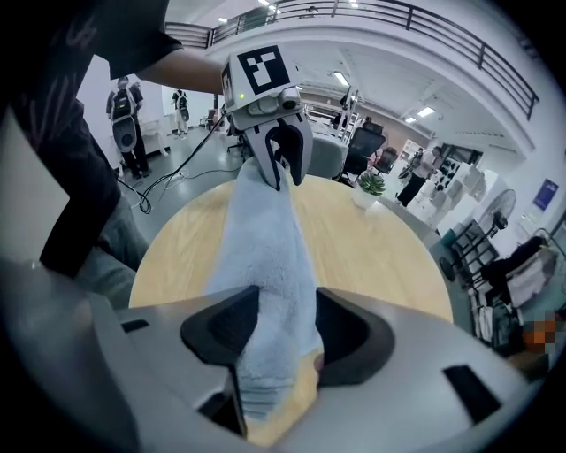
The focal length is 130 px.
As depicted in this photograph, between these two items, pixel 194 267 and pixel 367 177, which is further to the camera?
pixel 367 177

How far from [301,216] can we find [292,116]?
17.6 cm

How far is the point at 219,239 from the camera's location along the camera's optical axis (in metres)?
0.187

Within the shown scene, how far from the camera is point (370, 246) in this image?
23.5 centimetres

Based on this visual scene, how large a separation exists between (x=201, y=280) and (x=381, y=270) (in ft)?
0.917

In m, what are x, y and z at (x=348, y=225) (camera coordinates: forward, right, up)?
(0.268, 0.130, -0.004)

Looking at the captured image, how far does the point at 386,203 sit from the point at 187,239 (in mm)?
3015

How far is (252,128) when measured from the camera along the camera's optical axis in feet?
0.534

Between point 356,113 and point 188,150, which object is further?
point 356,113

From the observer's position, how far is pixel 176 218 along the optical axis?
19.3 cm

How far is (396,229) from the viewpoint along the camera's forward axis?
0.292 meters

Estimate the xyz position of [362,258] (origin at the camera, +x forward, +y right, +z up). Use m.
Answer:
(0.211, 0.131, -0.062)

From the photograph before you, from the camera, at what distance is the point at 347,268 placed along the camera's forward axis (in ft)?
0.637

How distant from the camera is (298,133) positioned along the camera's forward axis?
18.7 centimetres

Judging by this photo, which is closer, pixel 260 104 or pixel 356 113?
pixel 260 104

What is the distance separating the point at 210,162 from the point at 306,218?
248.2 cm

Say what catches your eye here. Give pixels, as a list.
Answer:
- balcony railing (424,26)

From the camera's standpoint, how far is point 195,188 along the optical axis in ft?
4.960
